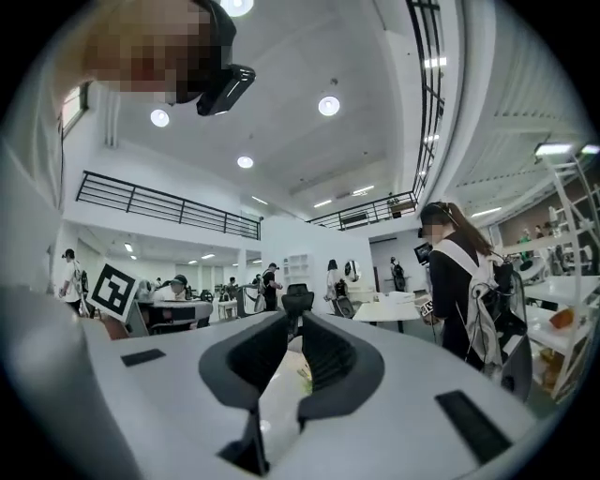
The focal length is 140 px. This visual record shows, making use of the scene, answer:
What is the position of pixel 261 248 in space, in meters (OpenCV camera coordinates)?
(-1.422, 0.243, 5.486)

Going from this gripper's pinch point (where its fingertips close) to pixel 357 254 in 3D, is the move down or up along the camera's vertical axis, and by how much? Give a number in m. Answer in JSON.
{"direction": "down", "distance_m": 0.266}

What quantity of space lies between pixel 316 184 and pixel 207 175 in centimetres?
515.7

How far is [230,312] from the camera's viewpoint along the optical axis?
4.328 m

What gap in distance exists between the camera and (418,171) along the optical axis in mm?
3270

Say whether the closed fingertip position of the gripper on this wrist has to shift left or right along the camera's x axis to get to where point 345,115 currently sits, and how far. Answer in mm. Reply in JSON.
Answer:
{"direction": "right", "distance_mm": 1569}

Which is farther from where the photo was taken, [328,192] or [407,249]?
[328,192]

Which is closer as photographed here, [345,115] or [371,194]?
[345,115]

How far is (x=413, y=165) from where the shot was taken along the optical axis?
14.957 ft

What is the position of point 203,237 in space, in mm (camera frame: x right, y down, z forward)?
(-2763, -153, 3756)

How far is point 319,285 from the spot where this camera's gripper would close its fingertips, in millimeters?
4130

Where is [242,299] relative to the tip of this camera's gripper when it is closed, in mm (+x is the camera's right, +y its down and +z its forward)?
(-1606, 1624, 3753)

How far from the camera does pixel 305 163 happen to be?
568.1 cm

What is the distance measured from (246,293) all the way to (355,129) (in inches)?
258.99

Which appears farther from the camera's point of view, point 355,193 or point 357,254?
point 355,193

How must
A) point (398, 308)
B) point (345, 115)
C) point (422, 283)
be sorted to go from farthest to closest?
1. point (422, 283)
2. point (345, 115)
3. point (398, 308)

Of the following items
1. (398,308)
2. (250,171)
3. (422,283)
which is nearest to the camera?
(398,308)

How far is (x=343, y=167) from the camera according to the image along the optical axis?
5930 mm

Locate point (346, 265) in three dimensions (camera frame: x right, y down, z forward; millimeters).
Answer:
(1334, 623, 3670)

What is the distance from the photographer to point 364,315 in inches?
57.11

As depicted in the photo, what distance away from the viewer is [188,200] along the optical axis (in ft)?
11.823

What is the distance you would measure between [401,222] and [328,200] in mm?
5062

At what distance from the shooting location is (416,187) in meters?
4.068

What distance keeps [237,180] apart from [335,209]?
257.60 inches

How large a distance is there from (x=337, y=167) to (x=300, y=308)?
620.5 cm

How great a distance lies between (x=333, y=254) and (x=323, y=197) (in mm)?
5506

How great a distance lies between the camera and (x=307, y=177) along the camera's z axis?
663.7cm
